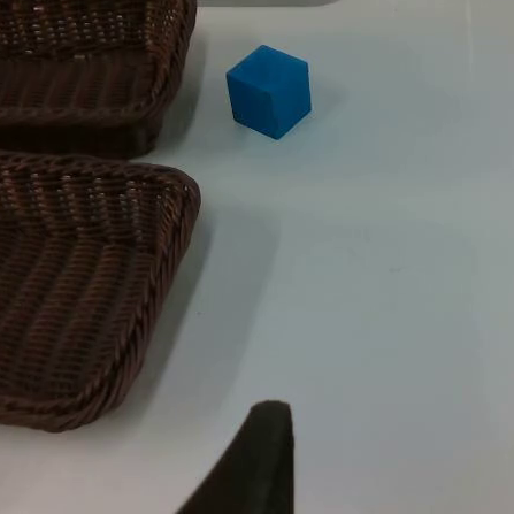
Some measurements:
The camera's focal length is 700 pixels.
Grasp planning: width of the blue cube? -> 77 mm.
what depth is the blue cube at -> 552 mm.
